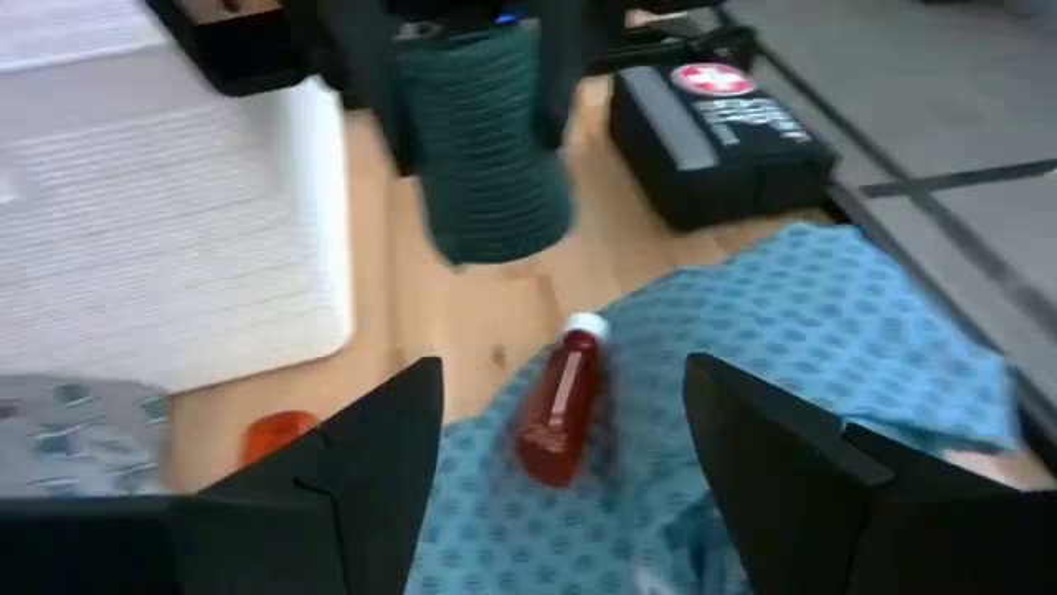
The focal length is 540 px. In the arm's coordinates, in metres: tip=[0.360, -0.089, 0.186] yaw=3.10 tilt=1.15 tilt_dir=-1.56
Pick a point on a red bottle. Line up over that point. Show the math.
Red bottle: pixel (559, 405)
Where the gripper would land: below the picture
Offset right in the picture ~ -0.009 m
Offset up in the picture ~ 0.095 m
Picture right, in the arm's axes = (cos(yaw), sin(yaw)) = (cos(3.10), sin(3.10)) = (-0.999, 0.042)
Picture up, in the arm's axes = (-sin(yaw), cos(yaw)) = (-0.042, -0.999)
Move = offset right * picture right + offset up * picture up = -0.009 * (-0.999, 0.042) + 0.095 * (-0.042, -0.999) = (0.005, -0.095) m
Goal = tip + move = (0.360, -0.089) + (0.005, -0.095) = (0.365, -0.184) m
Length of the move = sqrt(0.005**2 + (-0.095)**2) = 0.095 m
Lined up to begin with (within 0.02 m)? 0.095 >= 0.02, so no
